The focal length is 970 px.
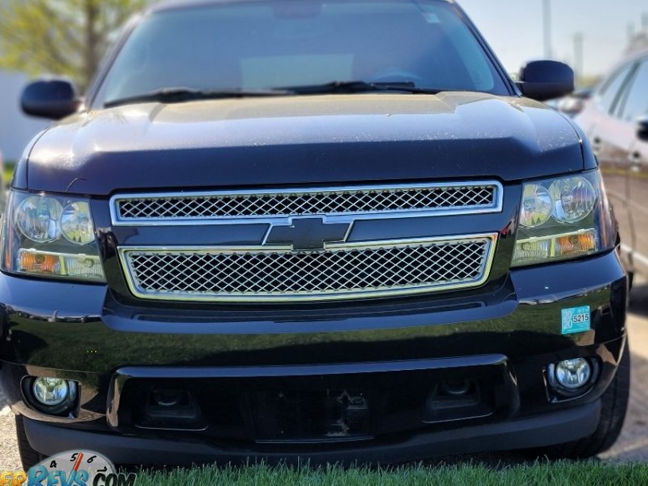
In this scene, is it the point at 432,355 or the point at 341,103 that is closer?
the point at 432,355

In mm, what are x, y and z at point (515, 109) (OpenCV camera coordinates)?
(686, -478, 3475)

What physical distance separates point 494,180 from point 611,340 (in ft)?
2.10

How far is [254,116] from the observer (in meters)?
3.41

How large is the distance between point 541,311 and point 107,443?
1.39 meters

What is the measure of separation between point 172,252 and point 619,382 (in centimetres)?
172

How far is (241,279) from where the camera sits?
292cm

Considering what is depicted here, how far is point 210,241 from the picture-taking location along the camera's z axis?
9.52ft

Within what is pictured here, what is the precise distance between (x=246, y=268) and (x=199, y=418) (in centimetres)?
48

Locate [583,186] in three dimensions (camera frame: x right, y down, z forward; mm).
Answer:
(838, -182, 3131)

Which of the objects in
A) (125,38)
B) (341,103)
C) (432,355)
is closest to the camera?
(432,355)

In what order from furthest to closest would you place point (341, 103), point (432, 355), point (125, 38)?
point (125, 38) > point (341, 103) > point (432, 355)

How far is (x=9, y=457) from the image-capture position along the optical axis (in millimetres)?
3561

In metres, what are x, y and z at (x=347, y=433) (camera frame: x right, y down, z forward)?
(0.07, 0.59, 2.99)

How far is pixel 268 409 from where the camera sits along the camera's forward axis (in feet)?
9.62

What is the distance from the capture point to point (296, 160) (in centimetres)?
295

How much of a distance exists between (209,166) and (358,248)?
0.52 metres

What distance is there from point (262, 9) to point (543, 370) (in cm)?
249

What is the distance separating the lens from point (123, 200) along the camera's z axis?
296 centimetres

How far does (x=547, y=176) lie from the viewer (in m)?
3.07

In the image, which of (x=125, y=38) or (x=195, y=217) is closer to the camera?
(x=195, y=217)

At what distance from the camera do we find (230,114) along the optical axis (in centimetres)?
348

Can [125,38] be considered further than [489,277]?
Yes
